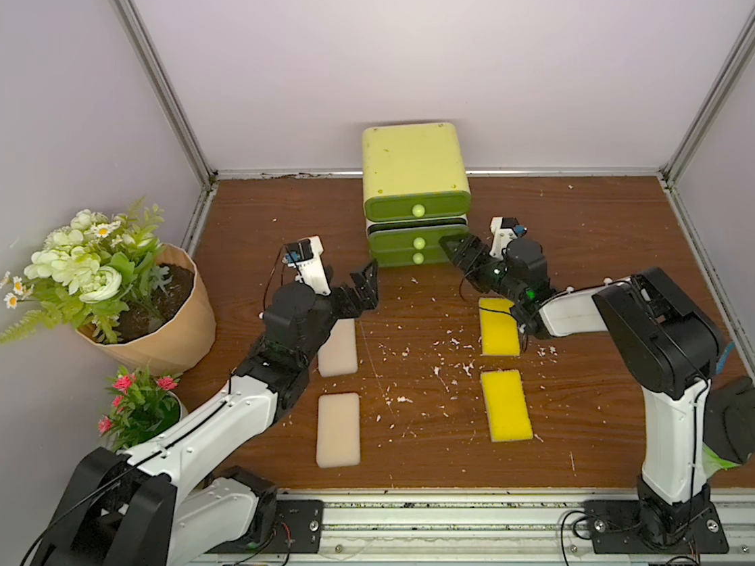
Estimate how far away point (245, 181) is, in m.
1.266
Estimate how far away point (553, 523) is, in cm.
76.8
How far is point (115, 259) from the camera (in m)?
0.699
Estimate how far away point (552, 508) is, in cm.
78.2
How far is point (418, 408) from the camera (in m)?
0.871
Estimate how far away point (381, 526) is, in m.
0.763
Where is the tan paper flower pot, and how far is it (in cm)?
(184, 341), 79.2 cm
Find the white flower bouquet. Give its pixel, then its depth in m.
(86, 272), 0.669 m
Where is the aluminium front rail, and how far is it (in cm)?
(363, 529), 76.3 cm
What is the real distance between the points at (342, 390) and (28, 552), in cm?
52.1
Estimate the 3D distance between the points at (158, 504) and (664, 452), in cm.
56.7
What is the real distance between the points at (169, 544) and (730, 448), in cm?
83.8
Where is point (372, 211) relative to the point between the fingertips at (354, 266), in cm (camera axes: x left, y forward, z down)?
-2.5, 7.0, -9.6
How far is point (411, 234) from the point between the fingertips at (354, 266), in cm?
15.6
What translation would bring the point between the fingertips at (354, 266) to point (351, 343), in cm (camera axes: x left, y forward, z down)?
1.6, 9.0, 15.4
